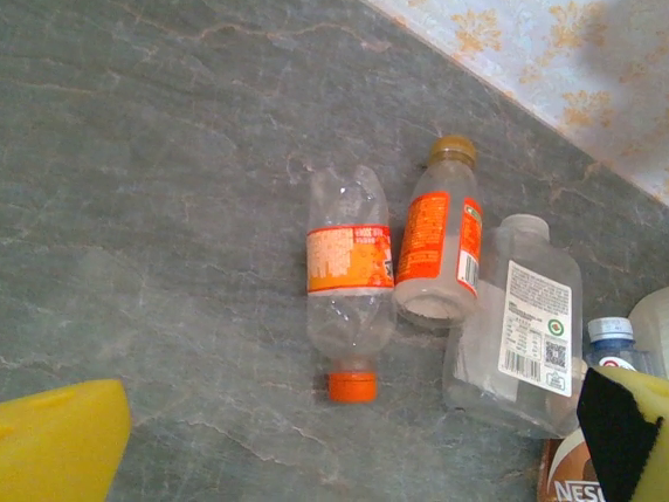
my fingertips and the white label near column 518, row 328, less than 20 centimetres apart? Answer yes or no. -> no
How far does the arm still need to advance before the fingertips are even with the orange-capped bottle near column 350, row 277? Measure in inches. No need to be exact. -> roughly 7 inches
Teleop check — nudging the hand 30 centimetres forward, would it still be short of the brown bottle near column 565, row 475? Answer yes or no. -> no
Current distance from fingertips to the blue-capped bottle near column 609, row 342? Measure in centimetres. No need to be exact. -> roughly 35 centimetres
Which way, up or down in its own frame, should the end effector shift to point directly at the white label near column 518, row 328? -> down
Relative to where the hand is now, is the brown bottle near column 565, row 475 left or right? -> right
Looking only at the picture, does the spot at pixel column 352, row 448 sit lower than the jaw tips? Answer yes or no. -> yes
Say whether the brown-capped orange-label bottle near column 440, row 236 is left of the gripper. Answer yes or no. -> no
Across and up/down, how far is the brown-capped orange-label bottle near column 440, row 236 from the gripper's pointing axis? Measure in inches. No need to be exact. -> 2 inches right and 3 inches down
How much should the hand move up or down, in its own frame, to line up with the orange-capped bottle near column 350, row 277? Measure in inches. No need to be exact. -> 3 inches down
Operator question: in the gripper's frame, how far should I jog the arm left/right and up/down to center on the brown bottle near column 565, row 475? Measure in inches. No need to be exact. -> 6 inches right and 8 inches down
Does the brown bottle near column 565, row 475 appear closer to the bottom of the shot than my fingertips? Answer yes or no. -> yes
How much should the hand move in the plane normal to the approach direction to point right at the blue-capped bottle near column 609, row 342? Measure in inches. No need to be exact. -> 8 inches right and 7 inches down
